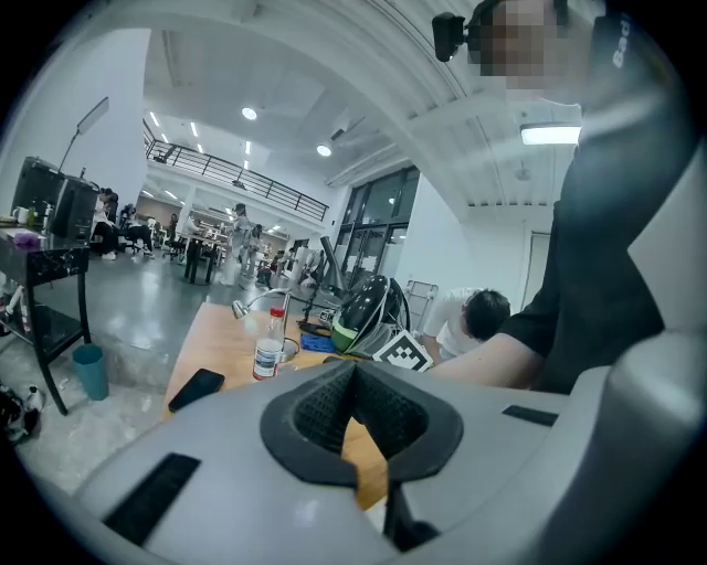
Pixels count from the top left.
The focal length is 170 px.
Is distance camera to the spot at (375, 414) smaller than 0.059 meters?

nope

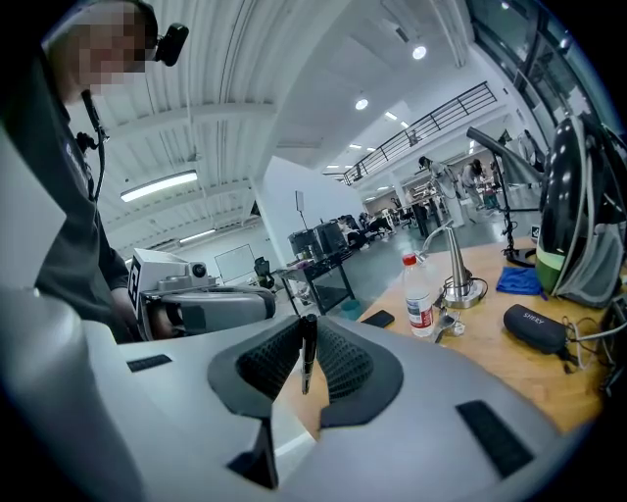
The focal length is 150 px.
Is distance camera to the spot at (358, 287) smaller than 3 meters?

yep

